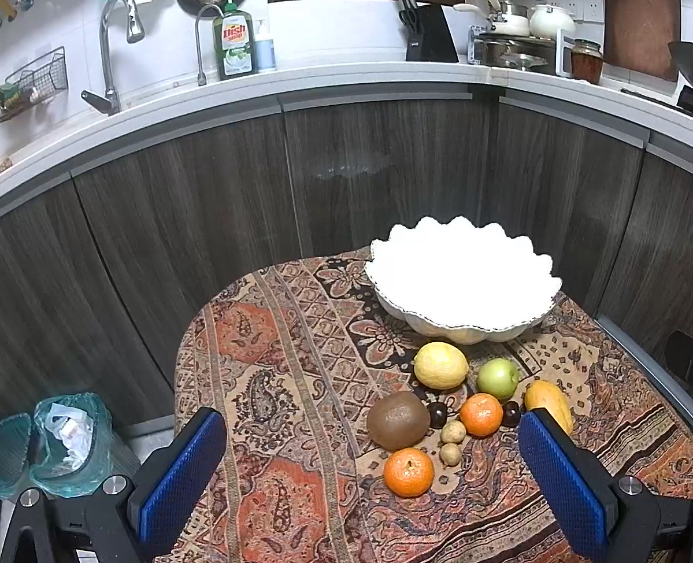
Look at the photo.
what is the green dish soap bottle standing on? the white countertop
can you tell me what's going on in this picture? a gripper is reaching toward a patterned cloth-covered table with a scalloped white bowl and a bunch of fruit on it, in a kitchen with dark wood cabinets.
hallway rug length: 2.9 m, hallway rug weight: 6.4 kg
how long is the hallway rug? 2.9 m
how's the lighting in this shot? bright, with the white areas washed out
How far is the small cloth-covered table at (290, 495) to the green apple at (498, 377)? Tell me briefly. Around 0.256 m.
